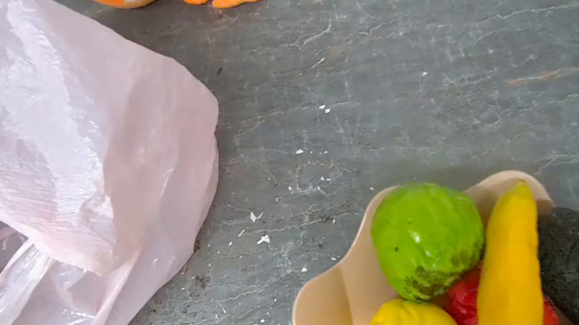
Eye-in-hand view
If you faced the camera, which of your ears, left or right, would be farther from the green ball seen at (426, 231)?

Right.

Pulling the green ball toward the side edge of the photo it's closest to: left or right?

Right.

